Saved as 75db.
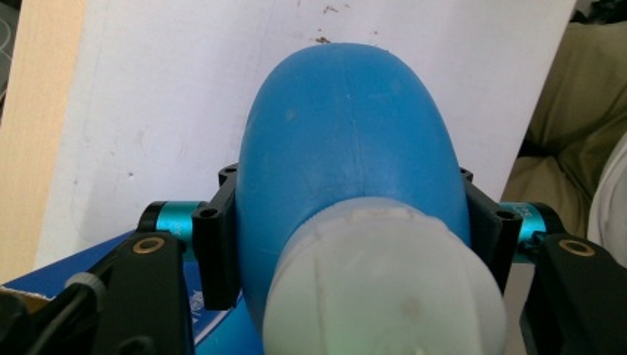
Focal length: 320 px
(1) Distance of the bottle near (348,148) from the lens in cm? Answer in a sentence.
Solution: The camera sees the bottle near (348,148) at a depth of 8.0 cm.
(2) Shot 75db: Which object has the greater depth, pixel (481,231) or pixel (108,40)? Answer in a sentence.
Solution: Of the pair pixel (481,231) and pixel (108,40), the one farther out is pixel (108,40).
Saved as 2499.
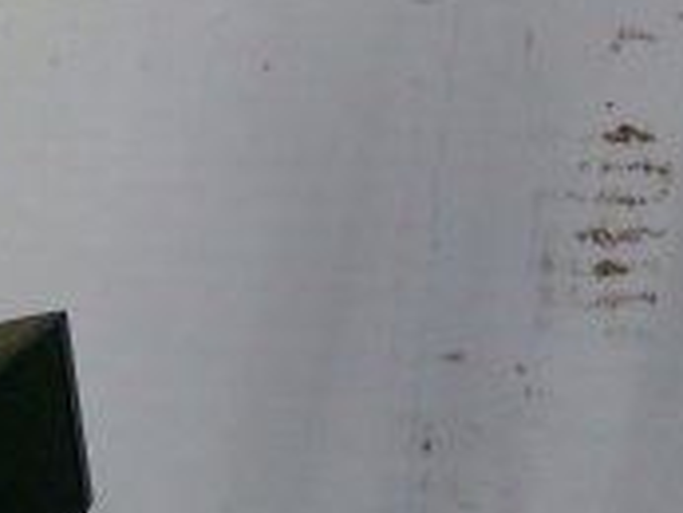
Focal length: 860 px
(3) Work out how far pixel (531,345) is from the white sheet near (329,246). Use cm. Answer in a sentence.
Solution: As the crow flies, pixel (531,345) to the white sheet near (329,246) is 7.8 cm.
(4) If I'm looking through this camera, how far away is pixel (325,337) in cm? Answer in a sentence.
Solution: In this image, the depth of pixel (325,337) is roughly 30.2 cm.
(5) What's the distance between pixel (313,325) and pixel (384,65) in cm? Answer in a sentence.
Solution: As the crow flies, pixel (313,325) to pixel (384,65) is 9.5 cm.
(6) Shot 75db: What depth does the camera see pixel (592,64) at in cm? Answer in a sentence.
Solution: The distance between the lens and pixel (592,64) is 43.7 cm.
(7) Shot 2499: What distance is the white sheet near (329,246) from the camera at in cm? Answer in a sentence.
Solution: Seen from the camera, the white sheet near (329,246) lies at a depth of 30.5 cm.
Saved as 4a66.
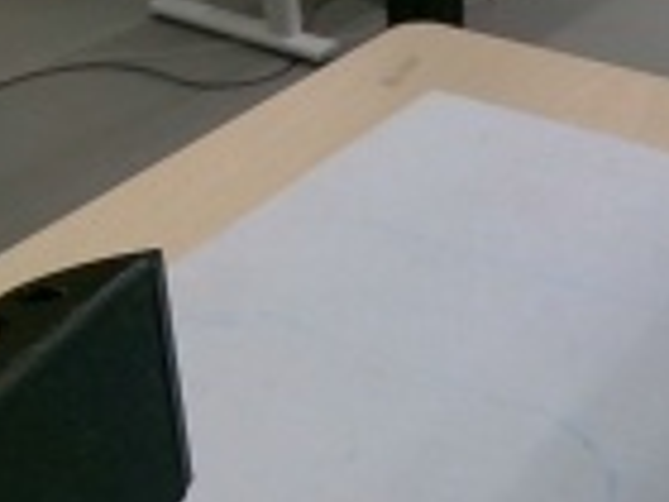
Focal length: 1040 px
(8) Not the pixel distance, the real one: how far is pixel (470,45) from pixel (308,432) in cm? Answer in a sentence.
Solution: In the real scene, pixel (470,45) and pixel (308,432) are separated by 37.2 cm, point to point.
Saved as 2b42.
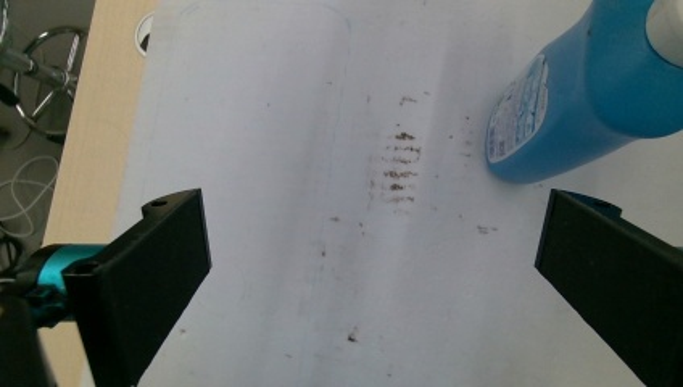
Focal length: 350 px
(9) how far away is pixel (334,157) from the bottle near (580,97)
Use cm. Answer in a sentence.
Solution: distance from the bottle near (580,97) to pixel (334,157) is roughly 19.6 cm
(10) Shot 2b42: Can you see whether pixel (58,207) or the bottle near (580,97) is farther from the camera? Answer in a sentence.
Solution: Of the pair pixel (58,207) and the bottle near (580,97), the one farther out is pixel (58,207).
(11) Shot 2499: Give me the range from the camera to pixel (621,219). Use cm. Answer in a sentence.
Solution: From the look of it, pixel (621,219) is 28.1 cm from the camera.
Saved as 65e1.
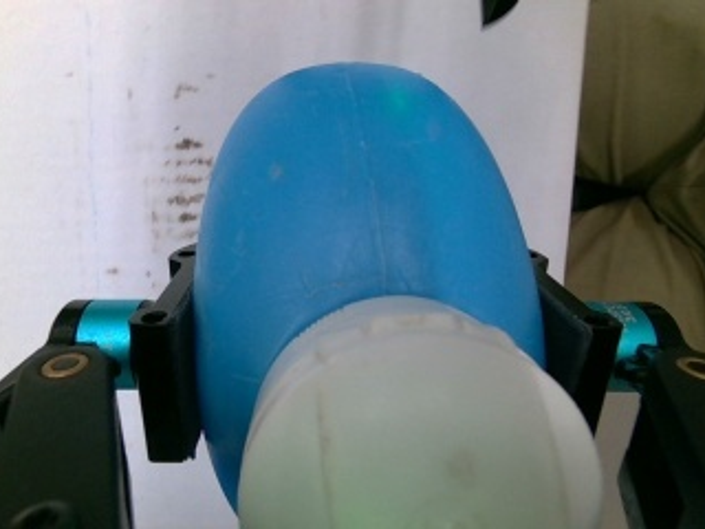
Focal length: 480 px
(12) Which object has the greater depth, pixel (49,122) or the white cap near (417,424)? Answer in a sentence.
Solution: Depth comparison of pixel (49,122) and the white cap near (417,424): the farther is pixel (49,122).
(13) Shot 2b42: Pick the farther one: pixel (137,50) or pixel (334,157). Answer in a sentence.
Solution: Of pixel (137,50) and pixel (334,157), the one sitting further away is pixel (137,50).
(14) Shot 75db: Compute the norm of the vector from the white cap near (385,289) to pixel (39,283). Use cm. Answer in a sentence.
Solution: Pixel (39,283) lies at a distance from the white cap near (385,289) of about 29.5 cm.
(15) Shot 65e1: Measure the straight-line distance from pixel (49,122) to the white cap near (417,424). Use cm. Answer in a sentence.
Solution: Measured in 3D, the distance from pixel (49,122) to the white cap near (417,424) is 31.8 cm.
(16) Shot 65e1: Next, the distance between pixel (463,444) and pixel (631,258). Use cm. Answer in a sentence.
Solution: In the real scene, pixel (463,444) and pixel (631,258) are separated by 45.9 cm, point to point.
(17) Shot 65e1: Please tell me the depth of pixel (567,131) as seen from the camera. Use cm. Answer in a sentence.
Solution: Pixel (567,131) lies at roughly 30.0 cm from the camera.
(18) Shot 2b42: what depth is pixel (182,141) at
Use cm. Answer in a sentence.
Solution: The distance from the camera to pixel (182,141) is 33.4 cm.
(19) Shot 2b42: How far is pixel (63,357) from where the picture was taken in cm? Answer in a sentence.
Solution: Pixel (63,357) lies at roughly 34.2 cm from the camera.
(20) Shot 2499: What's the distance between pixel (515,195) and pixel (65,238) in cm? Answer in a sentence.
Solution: Pixel (65,238) lies at a distance from pixel (515,195) of about 16.7 cm.
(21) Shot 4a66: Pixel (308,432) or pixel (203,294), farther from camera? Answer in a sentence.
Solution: Of the two, pixel (308,432) and pixel (203,294), the farther is pixel (203,294).
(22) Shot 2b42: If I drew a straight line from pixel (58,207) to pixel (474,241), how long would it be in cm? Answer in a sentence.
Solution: In the real scene, pixel (58,207) and pixel (474,241) are separated by 41.7 cm, point to point.
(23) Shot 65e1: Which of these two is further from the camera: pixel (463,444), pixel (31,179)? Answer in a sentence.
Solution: Given pixel (463,444) and pixel (31,179), the farther one from the lens is pixel (31,179).
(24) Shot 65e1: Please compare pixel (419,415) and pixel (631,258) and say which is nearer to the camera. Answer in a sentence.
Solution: Of the two, pixel (419,415) and pixel (631,258), the one nearest the camera is pixel (419,415).
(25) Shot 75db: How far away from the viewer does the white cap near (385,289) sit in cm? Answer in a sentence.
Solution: The estimated depth of the white cap near (385,289) from the camera is 5.5 cm.
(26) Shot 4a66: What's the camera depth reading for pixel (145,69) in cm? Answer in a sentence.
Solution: Along the camera's viewing axis, pixel (145,69) is 221.4 cm out.
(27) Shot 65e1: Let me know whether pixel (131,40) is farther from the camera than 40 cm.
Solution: No
